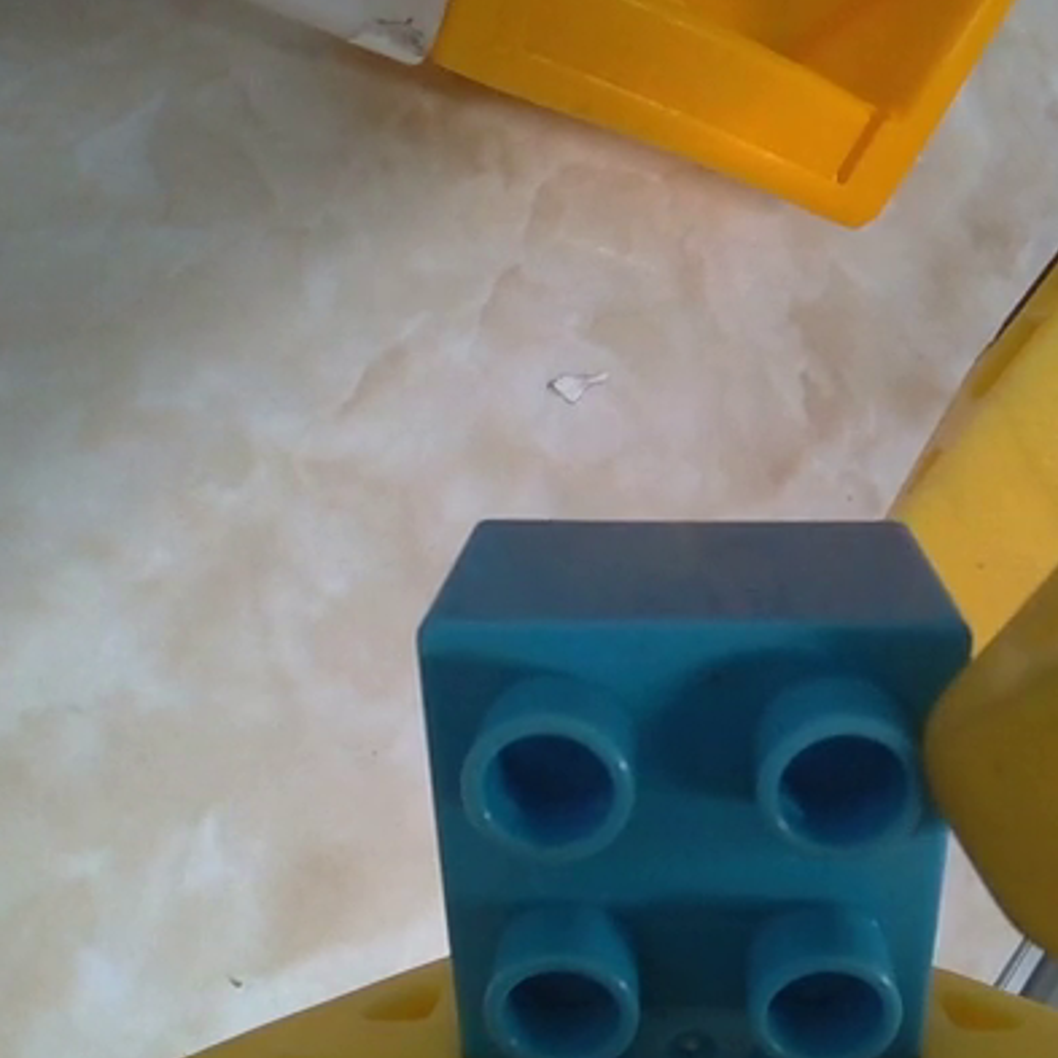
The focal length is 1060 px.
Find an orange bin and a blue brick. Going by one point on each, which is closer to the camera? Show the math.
Orange bin: at (730, 87), depth ~ 24.0 cm
Blue brick: at (690, 868), depth ~ 6.5 cm
Depths: 6.5 < 24.0
Closer to the camera: blue brick
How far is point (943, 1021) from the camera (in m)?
0.078
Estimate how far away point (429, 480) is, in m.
0.234
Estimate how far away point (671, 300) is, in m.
0.274
